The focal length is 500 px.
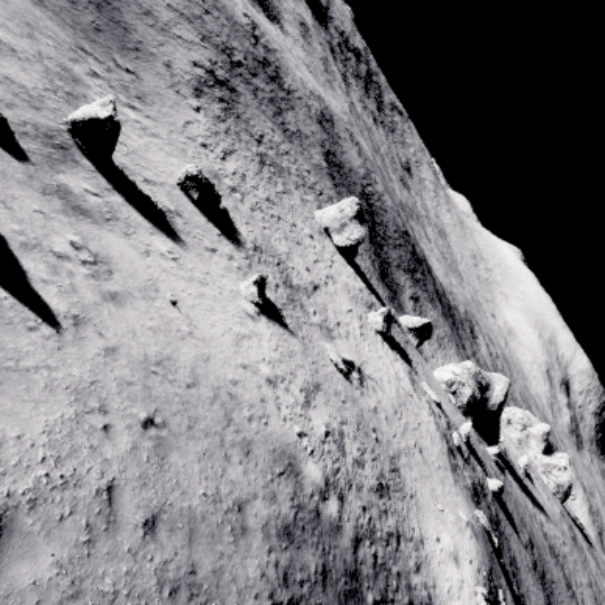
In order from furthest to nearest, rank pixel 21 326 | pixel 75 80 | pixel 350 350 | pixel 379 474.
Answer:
pixel 350 350 → pixel 75 80 → pixel 379 474 → pixel 21 326

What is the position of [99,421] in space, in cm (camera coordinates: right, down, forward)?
(-403, 236, 934)

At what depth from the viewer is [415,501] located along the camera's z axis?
82.8ft

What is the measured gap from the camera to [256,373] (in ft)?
61.1

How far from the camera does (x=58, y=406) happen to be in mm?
8676

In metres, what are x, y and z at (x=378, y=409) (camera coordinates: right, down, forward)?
(4.30, 6.32, 29.71)

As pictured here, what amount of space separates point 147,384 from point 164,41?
41.0 m

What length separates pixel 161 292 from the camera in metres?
16.4

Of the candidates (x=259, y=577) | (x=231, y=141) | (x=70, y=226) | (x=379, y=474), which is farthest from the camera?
(x=231, y=141)

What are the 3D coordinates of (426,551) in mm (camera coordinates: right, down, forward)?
(5490, 11266, 22746)

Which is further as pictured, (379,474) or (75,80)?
(75,80)

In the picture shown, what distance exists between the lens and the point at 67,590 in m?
6.71

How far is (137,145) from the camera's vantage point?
27.4m

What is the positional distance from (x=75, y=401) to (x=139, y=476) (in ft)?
6.33

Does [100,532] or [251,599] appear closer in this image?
[100,532]

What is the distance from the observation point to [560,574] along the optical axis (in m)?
59.5

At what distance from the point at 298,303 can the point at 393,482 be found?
1257 cm

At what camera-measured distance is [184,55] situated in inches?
1815

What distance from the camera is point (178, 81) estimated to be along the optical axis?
42.0 m

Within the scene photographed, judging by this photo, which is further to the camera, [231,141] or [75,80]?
[231,141]

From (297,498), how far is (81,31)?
3188 centimetres

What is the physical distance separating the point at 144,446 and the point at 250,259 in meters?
20.3

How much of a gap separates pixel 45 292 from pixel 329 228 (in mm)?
45562
